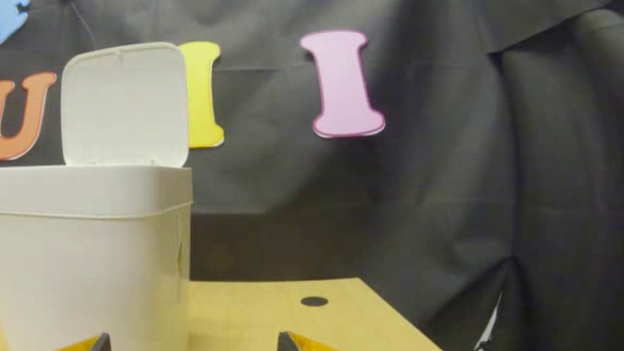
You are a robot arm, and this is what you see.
Operator: Which of these is closer to the viewer: point <198, 182> or point <134, 333>?
a) point <134, 333>
b) point <198, 182>
Robot: a) point <134, 333>
Operator: Point <198, 182> and point <179, 282>: distance?
a) 42.0 centimeters
b) 9.4 centimeters
c) 4.5 centimeters
d) 19.9 centimeters
Robot: a) 42.0 centimeters
Operator: What's the distance to point <179, 282> from the camera position?
a) 118.7 centimeters
b) 65.6 centimeters
c) 36.3 centimeters
Robot: c) 36.3 centimeters
Operator: Where along the depth axis is point <213, 143>, counting from the camera?
a) 75.9 centimeters
b) 112.6 centimeters
c) 51.2 centimeters
d) 166.9 centimeters
Robot: a) 75.9 centimeters
